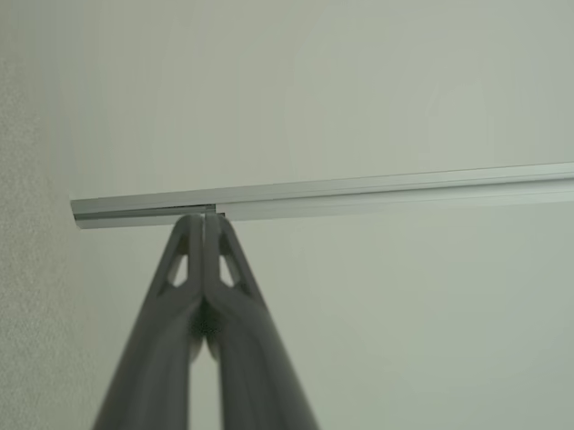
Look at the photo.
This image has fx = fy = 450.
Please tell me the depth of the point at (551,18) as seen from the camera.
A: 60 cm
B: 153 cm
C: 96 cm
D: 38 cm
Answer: A
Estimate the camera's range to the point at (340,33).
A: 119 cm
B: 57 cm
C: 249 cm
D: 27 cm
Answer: B
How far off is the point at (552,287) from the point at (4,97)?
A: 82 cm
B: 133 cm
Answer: A
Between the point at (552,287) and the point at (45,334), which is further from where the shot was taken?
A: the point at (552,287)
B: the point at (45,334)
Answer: A
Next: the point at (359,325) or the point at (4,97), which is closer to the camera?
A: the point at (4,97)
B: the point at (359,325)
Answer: A
